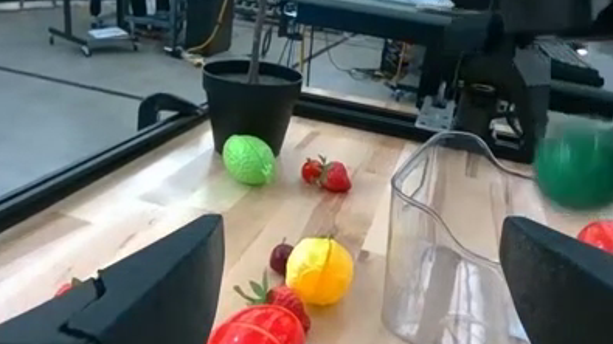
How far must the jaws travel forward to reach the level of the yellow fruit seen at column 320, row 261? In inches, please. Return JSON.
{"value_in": 8.6}
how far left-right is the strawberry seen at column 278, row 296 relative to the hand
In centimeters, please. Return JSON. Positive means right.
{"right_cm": -3.7}
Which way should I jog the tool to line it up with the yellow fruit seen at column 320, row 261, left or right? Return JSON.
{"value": "left"}
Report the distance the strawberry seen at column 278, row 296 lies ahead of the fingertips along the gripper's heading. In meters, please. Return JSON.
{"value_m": 0.174}
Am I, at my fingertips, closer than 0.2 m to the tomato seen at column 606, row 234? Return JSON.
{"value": false}
